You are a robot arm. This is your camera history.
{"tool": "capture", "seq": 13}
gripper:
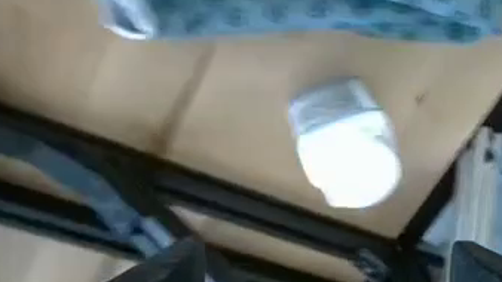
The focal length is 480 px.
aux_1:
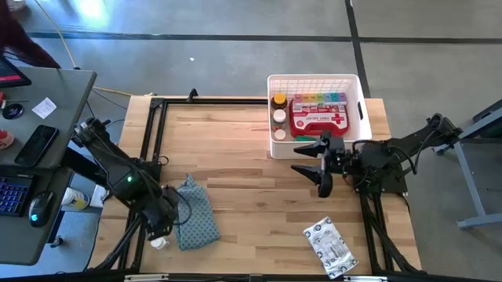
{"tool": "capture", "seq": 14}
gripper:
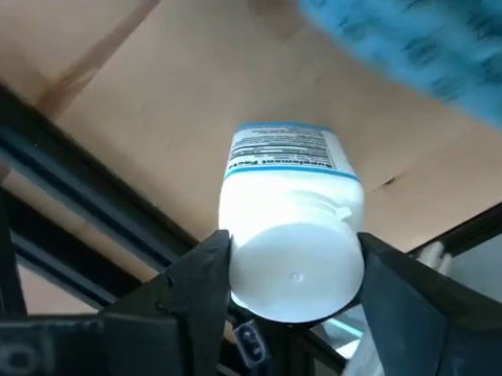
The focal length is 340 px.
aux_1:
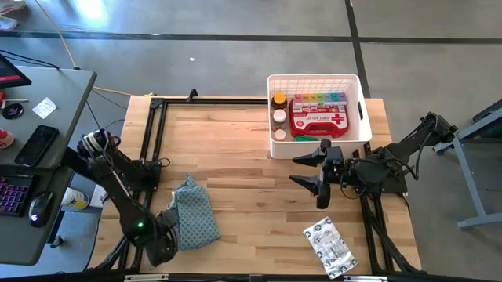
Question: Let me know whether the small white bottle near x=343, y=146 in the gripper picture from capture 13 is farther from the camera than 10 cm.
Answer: yes

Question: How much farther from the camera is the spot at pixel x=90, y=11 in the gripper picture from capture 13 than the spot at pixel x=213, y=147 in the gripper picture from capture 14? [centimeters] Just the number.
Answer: 10.8

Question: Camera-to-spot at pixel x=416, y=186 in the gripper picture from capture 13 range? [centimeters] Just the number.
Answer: 34.1

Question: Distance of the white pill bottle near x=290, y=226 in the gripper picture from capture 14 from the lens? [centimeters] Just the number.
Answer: 8.9

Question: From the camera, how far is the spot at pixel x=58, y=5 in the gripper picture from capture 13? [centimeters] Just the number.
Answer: 27.2

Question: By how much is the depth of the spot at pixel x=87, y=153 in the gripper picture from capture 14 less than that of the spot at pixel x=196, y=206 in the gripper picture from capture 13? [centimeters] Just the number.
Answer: 14.7

